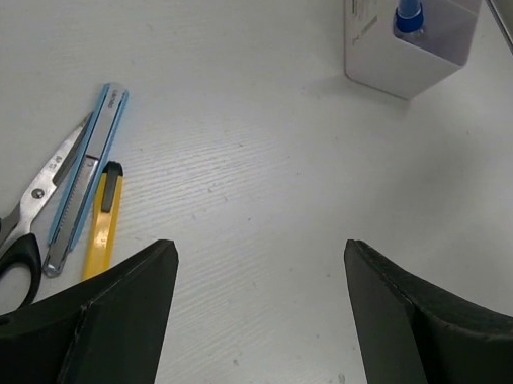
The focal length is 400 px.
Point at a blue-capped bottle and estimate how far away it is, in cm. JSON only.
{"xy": [410, 17], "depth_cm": 33.6}
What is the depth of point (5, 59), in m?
0.268
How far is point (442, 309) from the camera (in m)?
0.079
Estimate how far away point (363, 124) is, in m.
0.398
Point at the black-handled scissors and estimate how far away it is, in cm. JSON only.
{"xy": [5, 244], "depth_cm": 23.9}
